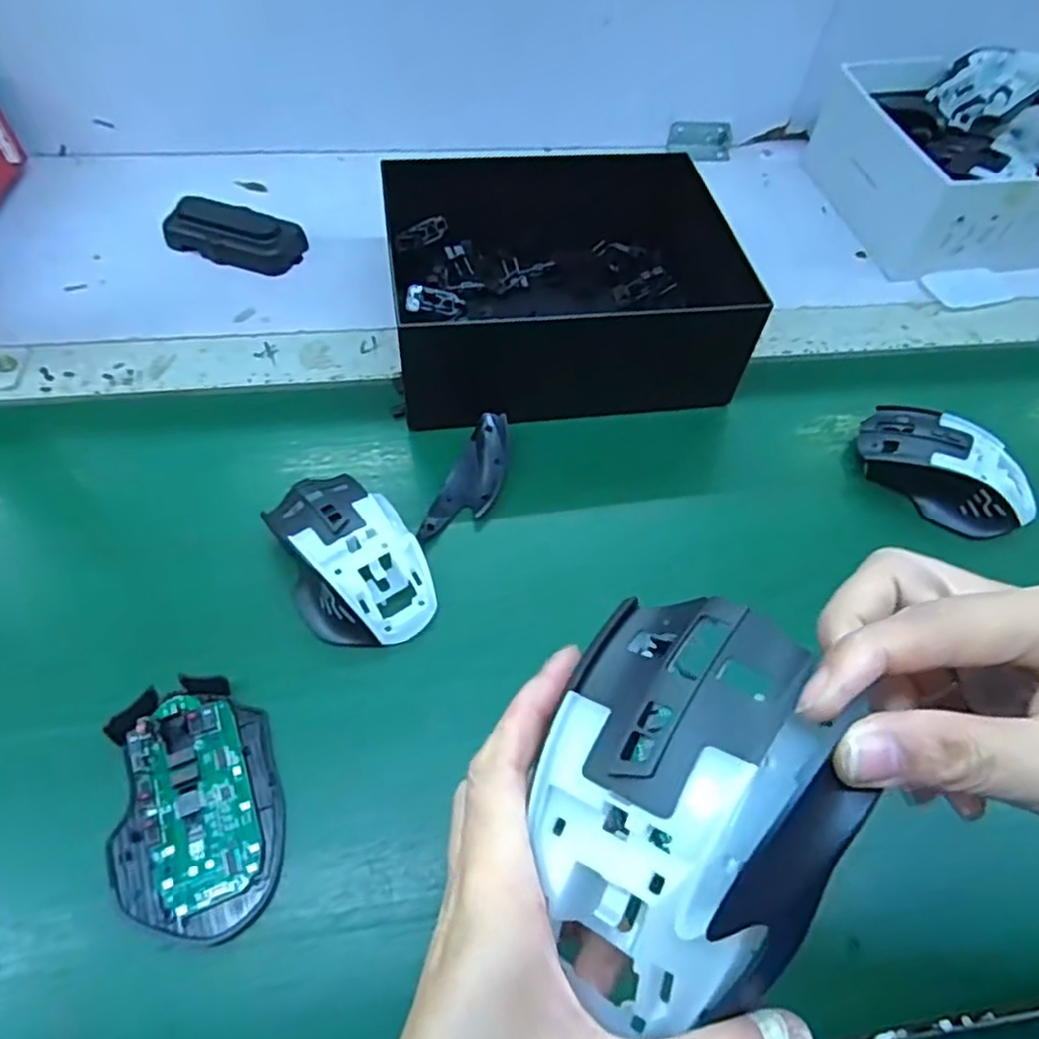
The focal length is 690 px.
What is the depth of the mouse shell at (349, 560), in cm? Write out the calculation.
Edges: (321, 479), (387, 646)
Actual span ~ 10.1 cm
Apparent span = sqrt((387 - 321)**2 + (646 - 479)**2) = 180 px
Distance = focal length * actual span / apparent span = 690 * 10.1 / 180 = 38.7 cm
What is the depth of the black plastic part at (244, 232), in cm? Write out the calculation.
Edges: (163, 220), (305, 254)
Actual span ~ 11.3 cm
Apparent span = sqrt((305 - 163)**2 + (254 - 220)**2) = 146 px
Distance = focal length * actual span / apparent span = 690 * 11.3 / 146 = 53.4 cm
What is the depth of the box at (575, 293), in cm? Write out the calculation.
Edges: (393, 295), (768, 295)
Actual span ~ 27.0 cm
Apparent span = 768 - 393 = 375 px
Distance = focal length * actual span / apparent span = 690 * 27.0 / 375 = 49.7 cm
